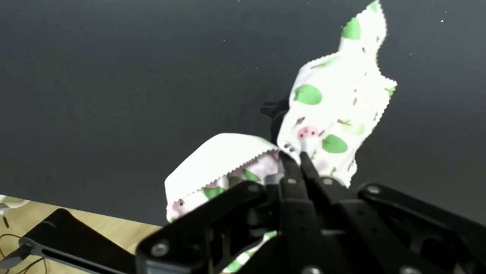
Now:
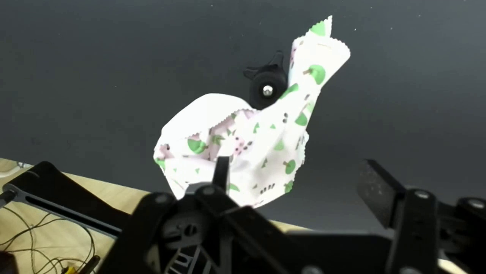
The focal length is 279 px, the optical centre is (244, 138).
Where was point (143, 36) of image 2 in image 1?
[155, 72]
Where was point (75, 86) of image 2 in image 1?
[87, 124]
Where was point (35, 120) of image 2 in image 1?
[47, 159]
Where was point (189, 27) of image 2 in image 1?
[202, 62]
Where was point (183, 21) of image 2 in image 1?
[196, 56]
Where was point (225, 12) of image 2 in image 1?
[238, 46]
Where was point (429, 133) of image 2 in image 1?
[456, 158]
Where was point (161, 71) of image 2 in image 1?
[175, 106]
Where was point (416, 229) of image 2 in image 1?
on the gripper
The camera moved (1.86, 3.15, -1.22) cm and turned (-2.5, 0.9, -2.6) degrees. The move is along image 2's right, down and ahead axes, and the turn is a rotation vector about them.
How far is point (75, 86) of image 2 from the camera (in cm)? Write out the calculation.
Match in image 1: (87, 124)
Lens distortion: small
Without the rotation = (87, 124) rotated by (2.5, -0.9, 2.6) degrees = (82, 104)
Disparity in y = 104 − 86 = 18 px
Pixels from centre = 104 − 138 = -34 px
Depth = (focal length × move down − pixels from centre × move ahead) / disparity = (279 × 3.15 − (-34) × (-1.22)) / 18 = (878.85 − 41.48) / 18 = 837.37 / 18 = 46.5 cm
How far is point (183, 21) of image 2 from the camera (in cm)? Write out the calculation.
Match in image 1: (196, 56)
Lens distortion: small
Without the rotation = (196, 56) rotated by (2.5, -0.9, 2.6) degrees = (195, 40)
Disparity in y = 40 − 21 = 19 px
Pixels from centre = 40 − 138 = -98 px
Depth = (focal length × move down − pixels from centre × move ahead) / disparity = (279 × 3.15 − (-98) × (-1.22)) / 19 = (878.85 − 119.56) / 19 = 759.29 / 19 = 40.0 cm
